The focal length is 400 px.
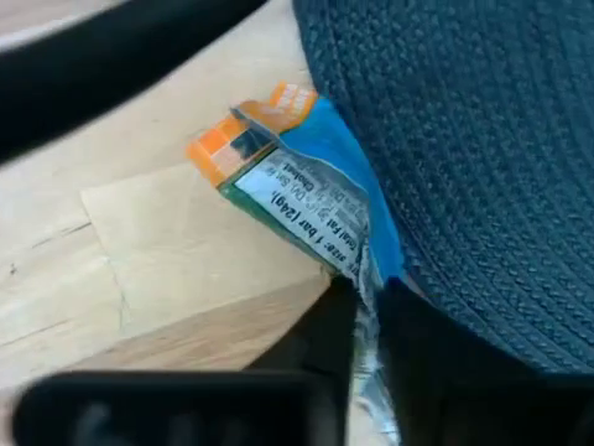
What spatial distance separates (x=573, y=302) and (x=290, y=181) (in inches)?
3.91

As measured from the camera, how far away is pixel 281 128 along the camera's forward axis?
0.11m

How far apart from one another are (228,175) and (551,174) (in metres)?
0.09

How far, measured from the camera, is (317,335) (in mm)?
71

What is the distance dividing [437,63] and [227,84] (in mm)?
58

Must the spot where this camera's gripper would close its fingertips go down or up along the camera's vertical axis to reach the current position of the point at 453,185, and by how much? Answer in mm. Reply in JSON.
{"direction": "up", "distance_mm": 31}

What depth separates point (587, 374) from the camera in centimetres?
12.7

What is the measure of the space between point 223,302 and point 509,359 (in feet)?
0.30

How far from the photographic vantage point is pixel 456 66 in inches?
4.16

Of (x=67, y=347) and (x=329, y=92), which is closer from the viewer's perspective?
(x=329, y=92)

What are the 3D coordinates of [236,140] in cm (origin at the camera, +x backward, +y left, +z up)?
(-11.1, 1.6, 2.2)

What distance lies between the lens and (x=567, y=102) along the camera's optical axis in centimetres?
10.5

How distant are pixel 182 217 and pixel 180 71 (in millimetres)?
42

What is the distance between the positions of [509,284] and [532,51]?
0.225 feet

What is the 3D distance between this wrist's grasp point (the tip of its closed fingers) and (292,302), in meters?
0.03

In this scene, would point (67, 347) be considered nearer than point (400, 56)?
No

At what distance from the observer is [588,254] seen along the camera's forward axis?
116 mm

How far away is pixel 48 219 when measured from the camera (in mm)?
129

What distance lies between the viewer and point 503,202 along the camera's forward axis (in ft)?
0.38

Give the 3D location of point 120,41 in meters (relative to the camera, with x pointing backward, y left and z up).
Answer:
(-0.114, 0.048, 0.049)

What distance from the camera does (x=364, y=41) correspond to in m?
0.11

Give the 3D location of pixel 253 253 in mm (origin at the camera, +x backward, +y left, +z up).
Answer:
(-127, 13, -10)

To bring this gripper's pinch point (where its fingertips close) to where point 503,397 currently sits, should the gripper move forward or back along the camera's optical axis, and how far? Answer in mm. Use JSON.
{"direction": "back", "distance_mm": 66}

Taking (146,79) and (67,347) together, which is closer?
(146,79)

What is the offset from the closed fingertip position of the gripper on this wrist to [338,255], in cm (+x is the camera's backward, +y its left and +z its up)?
(0.0, 0.9, 1.1)
